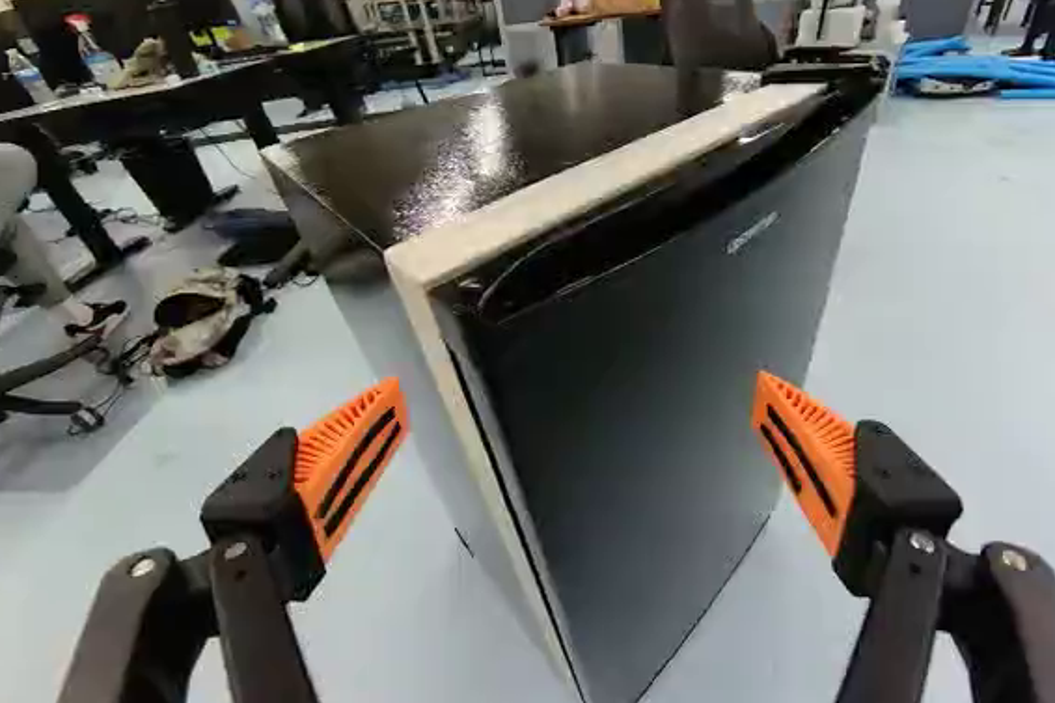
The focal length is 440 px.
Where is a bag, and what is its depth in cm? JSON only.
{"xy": [204, 317], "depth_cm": 146.3}
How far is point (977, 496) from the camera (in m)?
0.851
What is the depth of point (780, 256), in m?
0.405
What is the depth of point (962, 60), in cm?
294.7
